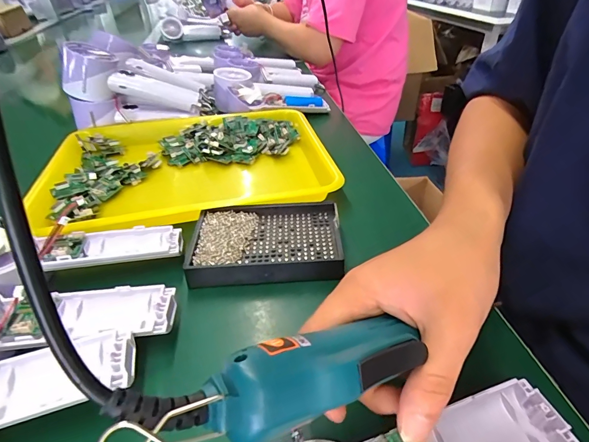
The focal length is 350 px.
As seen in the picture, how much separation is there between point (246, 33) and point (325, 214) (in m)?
0.811

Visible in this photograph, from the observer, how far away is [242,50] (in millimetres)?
722

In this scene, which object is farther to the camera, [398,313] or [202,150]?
[202,150]

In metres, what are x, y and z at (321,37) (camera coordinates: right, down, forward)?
(0.065, -0.423, 0.809)

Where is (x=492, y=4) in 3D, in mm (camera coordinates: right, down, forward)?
(774, -844, 1312)

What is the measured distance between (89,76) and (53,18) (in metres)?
1.016

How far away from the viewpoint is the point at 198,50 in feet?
3.367

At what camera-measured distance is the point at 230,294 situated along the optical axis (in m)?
0.309

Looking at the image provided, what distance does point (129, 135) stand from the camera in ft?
1.748

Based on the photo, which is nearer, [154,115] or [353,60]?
[154,115]

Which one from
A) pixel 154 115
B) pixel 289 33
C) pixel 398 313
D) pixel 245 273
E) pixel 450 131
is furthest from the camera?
pixel 450 131

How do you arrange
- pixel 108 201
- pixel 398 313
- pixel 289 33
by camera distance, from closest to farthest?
1. pixel 398 313
2. pixel 108 201
3. pixel 289 33

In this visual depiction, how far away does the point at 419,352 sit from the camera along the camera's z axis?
0.173 m

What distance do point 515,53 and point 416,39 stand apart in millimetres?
1246

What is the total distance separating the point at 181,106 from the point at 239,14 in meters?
0.535

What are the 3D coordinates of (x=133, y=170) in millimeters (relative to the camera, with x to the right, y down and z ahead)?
(-193, -61, 443)

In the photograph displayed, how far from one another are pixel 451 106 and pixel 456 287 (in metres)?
1.523

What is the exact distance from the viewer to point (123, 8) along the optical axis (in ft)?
6.447

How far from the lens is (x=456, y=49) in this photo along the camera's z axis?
7.595 feet

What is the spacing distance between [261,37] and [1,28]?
29.08 inches

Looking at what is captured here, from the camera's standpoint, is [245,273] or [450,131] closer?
[245,273]

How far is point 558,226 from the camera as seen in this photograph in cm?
24.5

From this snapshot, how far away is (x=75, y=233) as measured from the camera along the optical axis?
1.085ft
